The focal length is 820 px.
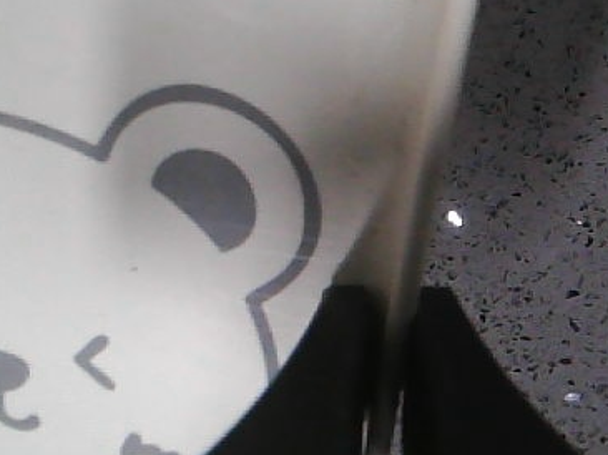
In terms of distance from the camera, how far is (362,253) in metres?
0.12

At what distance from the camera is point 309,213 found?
127 millimetres

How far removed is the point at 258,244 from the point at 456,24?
1.78 inches

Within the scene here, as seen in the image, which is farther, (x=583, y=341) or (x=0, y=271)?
(x=583, y=341)

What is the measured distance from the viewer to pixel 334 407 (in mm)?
86

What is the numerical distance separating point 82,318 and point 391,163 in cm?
5.5

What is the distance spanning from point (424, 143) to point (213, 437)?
5.7 cm

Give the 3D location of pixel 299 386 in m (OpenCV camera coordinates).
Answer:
(0.000, 0.017, 0.090)

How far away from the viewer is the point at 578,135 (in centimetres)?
22.3

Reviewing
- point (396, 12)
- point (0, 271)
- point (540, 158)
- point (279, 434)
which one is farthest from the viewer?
point (540, 158)

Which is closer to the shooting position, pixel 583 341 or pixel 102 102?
pixel 102 102

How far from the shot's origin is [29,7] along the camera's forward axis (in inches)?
4.86

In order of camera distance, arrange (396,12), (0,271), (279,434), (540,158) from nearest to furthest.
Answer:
(279,434) < (396,12) < (0,271) < (540,158)

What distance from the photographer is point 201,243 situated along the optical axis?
130 millimetres

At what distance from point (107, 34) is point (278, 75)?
0.03 metres

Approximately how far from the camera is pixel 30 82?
0.13 metres

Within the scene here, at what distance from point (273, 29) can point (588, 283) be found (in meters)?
0.15

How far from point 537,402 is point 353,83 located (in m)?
0.15

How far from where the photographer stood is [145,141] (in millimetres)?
127

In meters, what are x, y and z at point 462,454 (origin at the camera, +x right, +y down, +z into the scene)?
(0.014, 0.020, 0.077)

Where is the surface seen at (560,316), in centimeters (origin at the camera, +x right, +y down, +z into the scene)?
(7.4, 2.6, 23.5)

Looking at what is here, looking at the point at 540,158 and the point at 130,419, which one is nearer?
the point at 130,419

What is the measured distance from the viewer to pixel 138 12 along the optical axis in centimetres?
12.0
